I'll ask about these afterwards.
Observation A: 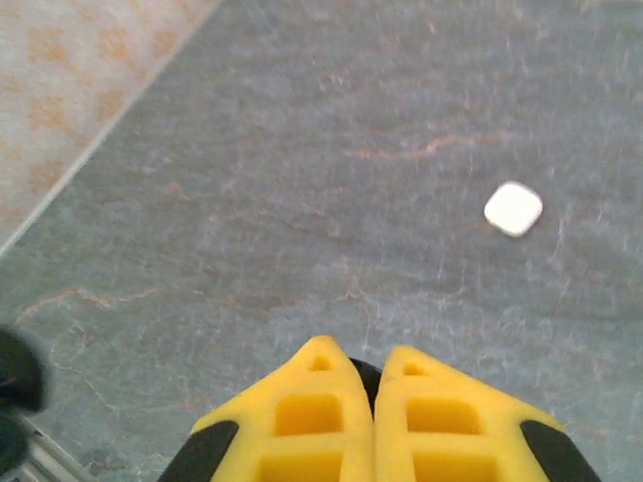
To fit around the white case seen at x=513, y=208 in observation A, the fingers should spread 46mm.
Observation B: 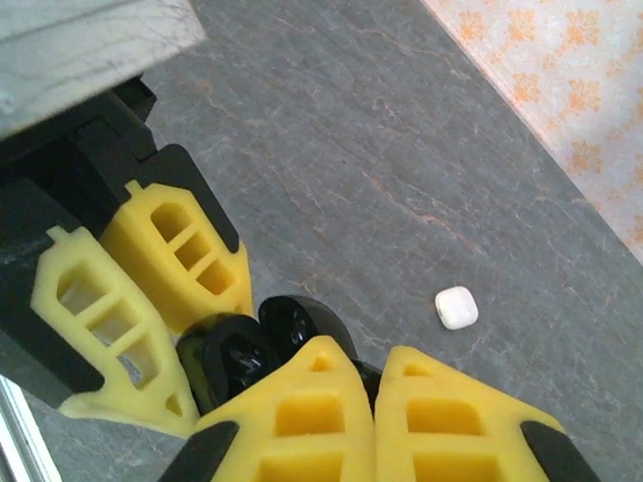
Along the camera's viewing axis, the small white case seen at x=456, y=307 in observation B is 505mm out.
